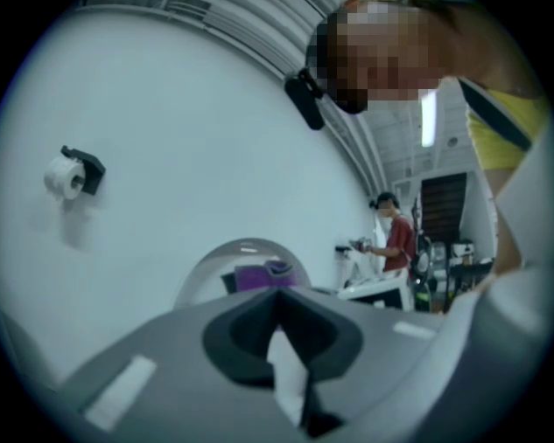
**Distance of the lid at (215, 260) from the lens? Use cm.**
approx. 24.5 centimetres

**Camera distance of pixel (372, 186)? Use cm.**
approx. 261.1 centimetres

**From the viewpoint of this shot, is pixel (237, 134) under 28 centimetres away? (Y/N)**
N

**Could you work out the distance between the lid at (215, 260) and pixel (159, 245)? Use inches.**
approx. 11.1 inches

